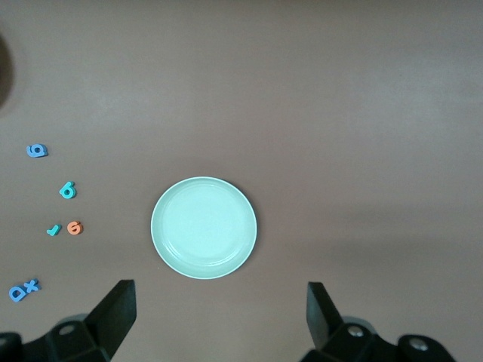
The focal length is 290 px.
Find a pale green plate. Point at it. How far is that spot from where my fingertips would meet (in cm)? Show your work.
Where the fingertips would meet: at (224, 288), depth ≈ 16.4 cm
Pale green plate: at (204, 228), depth ≈ 56.6 cm
Forward = object depth − fingertip depth = 56.6 − 16.4 = 40.2 cm
Right of the fingertips ≈ -6.5 cm
Down from the fingertips ≈ 2.9 cm
Straight-line distance = √(forward² + right² + down²) = √(40.2² + (-6.5)² + 2.9²) = 40.8 cm
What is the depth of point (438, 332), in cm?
58.5
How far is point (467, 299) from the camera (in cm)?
57.4
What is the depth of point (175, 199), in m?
0.56
